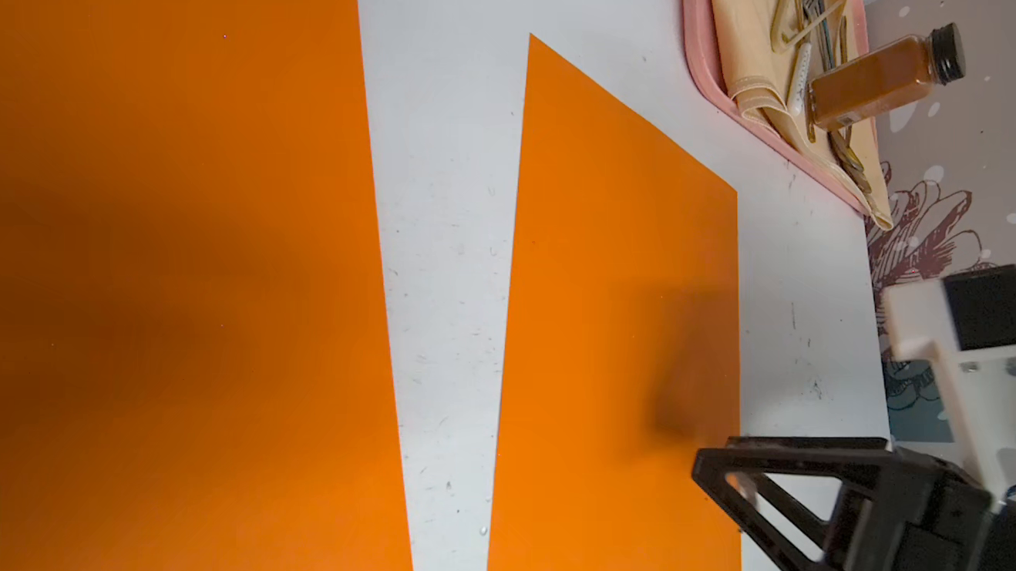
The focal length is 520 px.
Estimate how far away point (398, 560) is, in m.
0.184
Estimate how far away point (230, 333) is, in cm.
15.7
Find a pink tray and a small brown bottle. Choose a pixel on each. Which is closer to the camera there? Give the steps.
Pink tray: at (701, 43), depth ≈ 35.4 cm
Small brown bottle: at (886, 78), depth ≈ 44.7 cm
Depths: 35.4 < 44.7
Closer to the camera: pink tray
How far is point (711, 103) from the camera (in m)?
0.375
